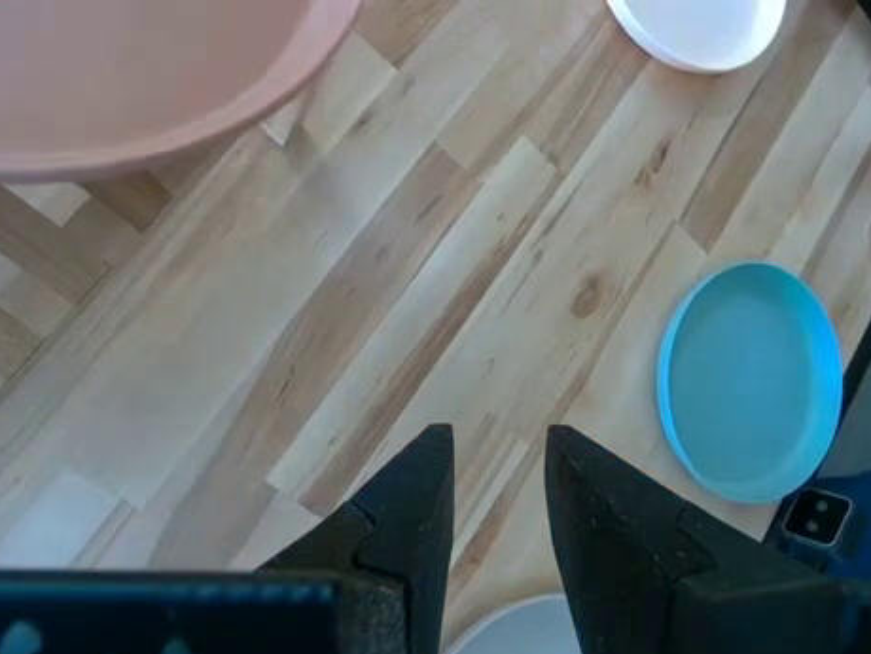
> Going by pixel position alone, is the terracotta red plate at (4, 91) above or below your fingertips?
above
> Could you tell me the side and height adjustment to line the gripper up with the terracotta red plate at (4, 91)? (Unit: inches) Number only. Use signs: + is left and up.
[4.4, 2.5]
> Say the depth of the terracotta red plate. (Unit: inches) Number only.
5.5
